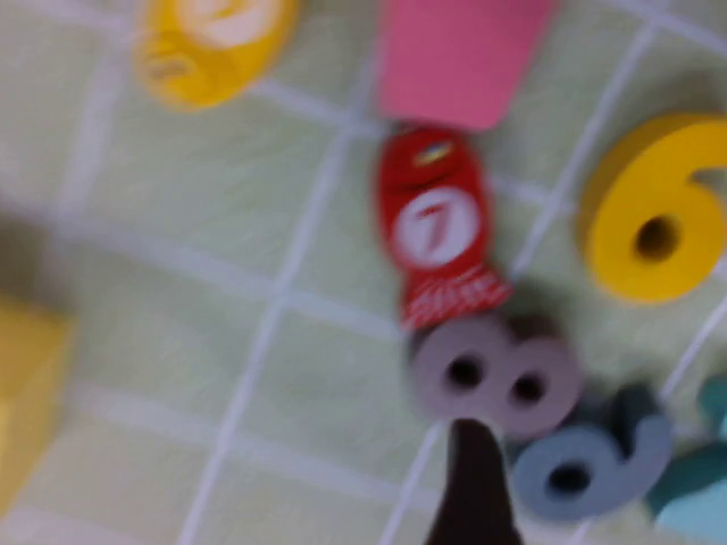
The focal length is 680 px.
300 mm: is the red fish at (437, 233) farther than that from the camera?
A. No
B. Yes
A
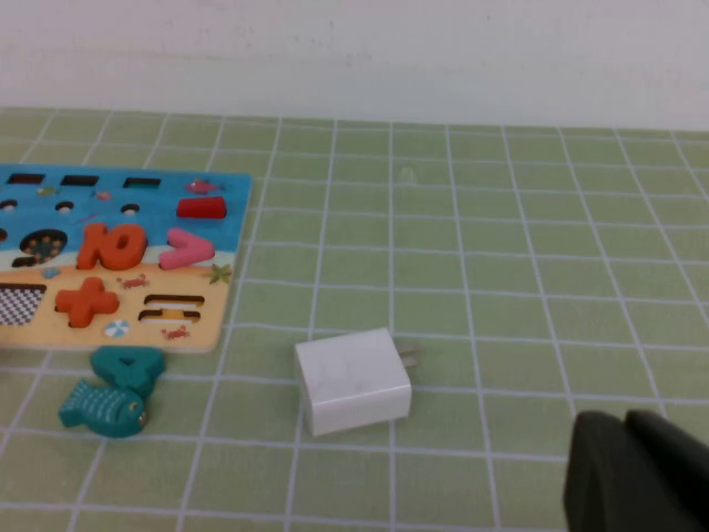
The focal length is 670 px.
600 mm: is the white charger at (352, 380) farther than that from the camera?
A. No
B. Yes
A
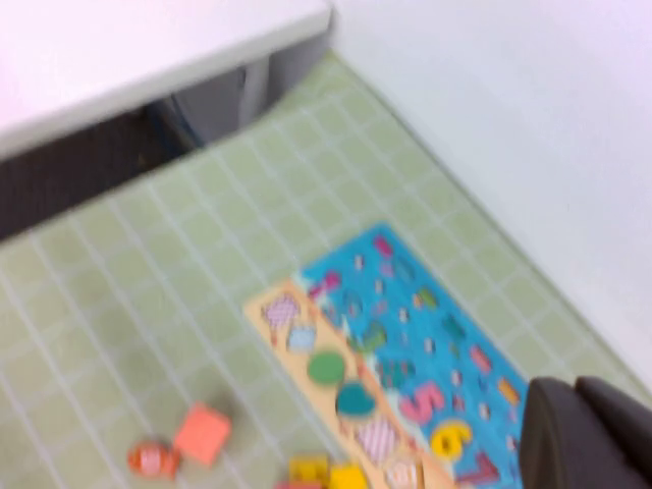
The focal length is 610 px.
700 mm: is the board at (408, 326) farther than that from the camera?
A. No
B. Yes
A
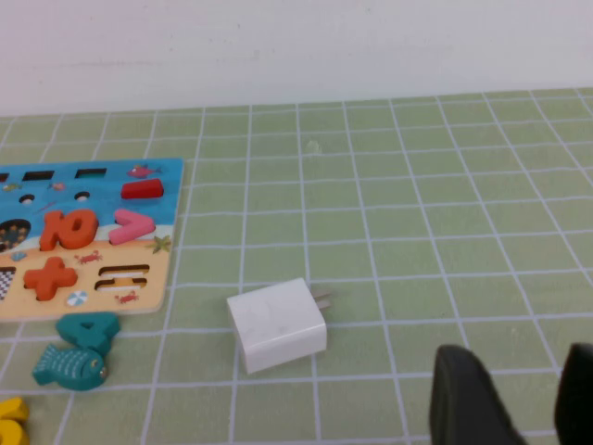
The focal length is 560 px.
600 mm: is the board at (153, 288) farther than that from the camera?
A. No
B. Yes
A
